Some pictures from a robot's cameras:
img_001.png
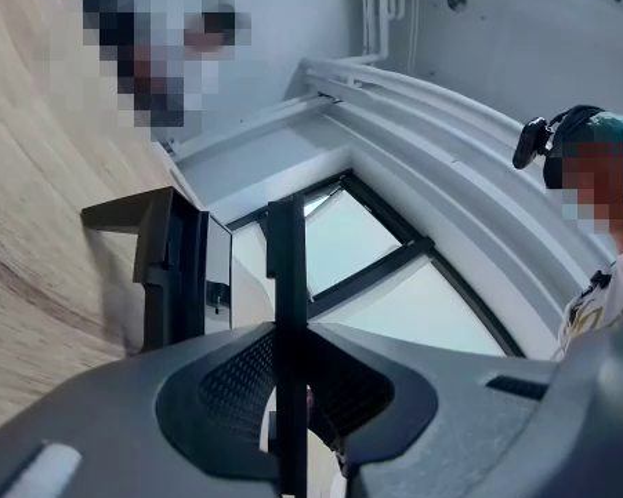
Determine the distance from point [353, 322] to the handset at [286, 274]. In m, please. 1.194m
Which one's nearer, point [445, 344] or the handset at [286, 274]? the handset at [286, 274]
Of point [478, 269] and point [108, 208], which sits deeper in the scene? point [478, 269]
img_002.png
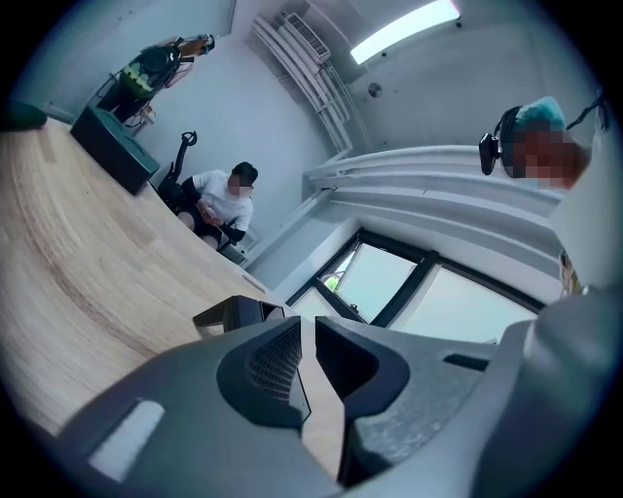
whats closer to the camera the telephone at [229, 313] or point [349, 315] the telephone at [229, 313]
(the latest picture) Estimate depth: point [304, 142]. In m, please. 2.144m
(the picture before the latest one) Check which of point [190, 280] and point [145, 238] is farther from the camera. point [190, 280]
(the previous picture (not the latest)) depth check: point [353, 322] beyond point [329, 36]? nope
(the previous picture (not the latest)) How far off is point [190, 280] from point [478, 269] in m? 1.344m
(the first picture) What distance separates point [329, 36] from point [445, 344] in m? 2.902m
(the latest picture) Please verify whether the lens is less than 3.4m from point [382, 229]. yep
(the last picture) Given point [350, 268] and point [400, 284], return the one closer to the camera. point [400, 284]
